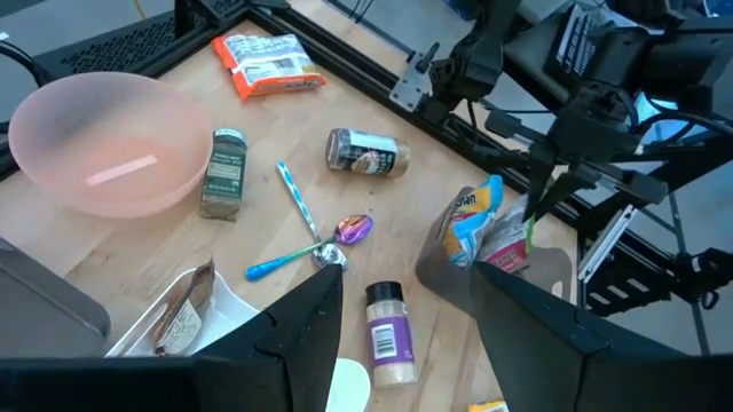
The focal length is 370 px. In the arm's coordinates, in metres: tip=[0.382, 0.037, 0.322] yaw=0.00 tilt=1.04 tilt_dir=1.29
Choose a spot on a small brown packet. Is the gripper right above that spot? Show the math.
Small brown packet: pixel (176, 331)
Spot straight below the gripper: below the picture
Gap right in the picture ≈ -0.069 m
Gap up in the picture ≈ 0.043 m
Picture right, in the arm's axes = (cos(yaw), sin(yaw)) = (cos(0.00), sin(0.00)) = (1.000, 0.000)
Picture up, in the arm's axes = (-sin(yaw), cos(yaw)) = (0.000, 1.000)
Move = gap right * picture right + gap up * picture up = -0.069 * (1.000, 0.000) + 0.043 * (0.000, 1.000) = (-0.069, 0.043) m
Target = tip + move = (0.382, 0.037) + (-0.069, 0.043) = (0.313, 0.080) m
Length of the move = sqrt((-0.069)^2 + 0.043^2) = 0.081 m
Lined up (within 0.02 m)? 0.081 >= 0.02, so no
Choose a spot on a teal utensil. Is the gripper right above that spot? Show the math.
Teal utensil: pixel (352, 230)
Spot straight below the gripper: below the picture
Gap right in the picture ≈ 0.096 m
Gap up in the picture ≈ 0.211 m
Picture right, in the arm's axes = (cos(yaw), sin(yaw)) = (cos(0.00), sin(0.00)) = (1.000, 0.000)
Picture up, in the arm's axes = (-sin(yaw), cos(yaw)) = (0.000, 1.000)
Move = gap right * picture right + gap up * picture up = 0.096 * (1.000, 0.000) + 0.211 * (0.000, 1.000) = (0.096, 0.211) m
Target = tip + move = (0.382, 0.037) + (0.096, 0.211) = (0.478, 0.248) m
Length of the move = sqrt(0.096^2 + 0.211^2) = 0.232 m
Lined up (within 0.02 m)? 0.232 >= 0.02, so no
